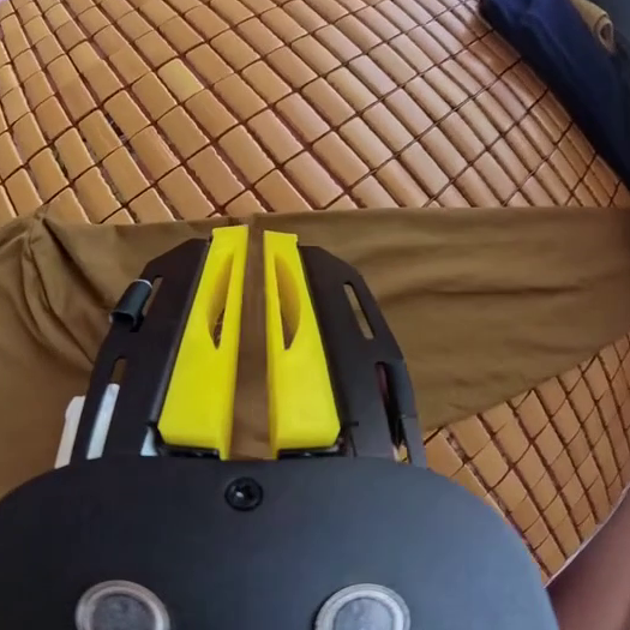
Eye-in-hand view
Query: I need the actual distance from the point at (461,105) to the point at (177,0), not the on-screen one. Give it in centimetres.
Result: 24.3 centimeters.
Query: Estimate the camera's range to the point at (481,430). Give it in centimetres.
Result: 21.5 centimeters.
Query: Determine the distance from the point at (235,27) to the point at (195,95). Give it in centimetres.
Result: 7.1 centimeters.
